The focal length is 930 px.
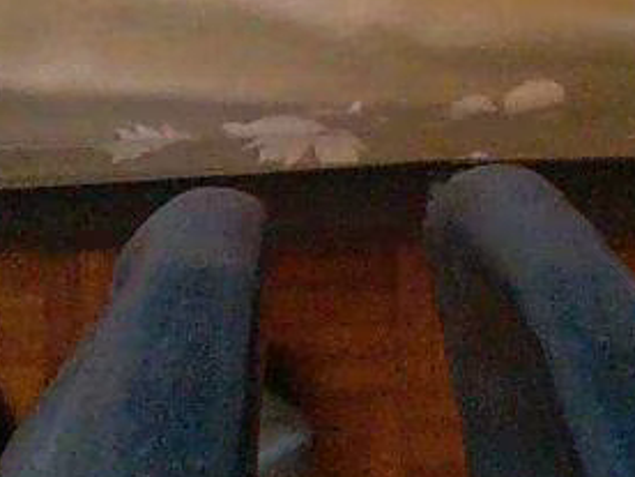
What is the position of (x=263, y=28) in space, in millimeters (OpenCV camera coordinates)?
(-16, -63, 272)

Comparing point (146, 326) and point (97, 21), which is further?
point (97, 21)

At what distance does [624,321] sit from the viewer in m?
0.068

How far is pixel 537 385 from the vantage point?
0.223 feet

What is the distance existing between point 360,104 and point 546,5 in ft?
0.226

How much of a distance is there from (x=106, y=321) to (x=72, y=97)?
0.230 m

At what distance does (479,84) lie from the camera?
0.296 m

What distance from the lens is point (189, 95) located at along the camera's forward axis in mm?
292

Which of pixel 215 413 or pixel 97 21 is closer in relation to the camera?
pixel 215 413

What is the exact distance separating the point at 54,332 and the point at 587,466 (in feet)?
2.216

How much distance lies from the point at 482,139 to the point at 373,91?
0.067 meters

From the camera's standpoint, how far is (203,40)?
27.4 cm

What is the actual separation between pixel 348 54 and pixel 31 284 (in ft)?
1.575

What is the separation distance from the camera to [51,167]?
33.7cm

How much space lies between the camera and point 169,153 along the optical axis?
335mm

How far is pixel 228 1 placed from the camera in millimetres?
266

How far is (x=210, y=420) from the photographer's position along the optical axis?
0.206 feet

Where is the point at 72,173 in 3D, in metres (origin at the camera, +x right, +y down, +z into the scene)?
(-0.092, -0.025, 0.348)

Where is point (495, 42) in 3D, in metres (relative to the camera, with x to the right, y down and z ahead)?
(0.056, -0.061, 0.279)
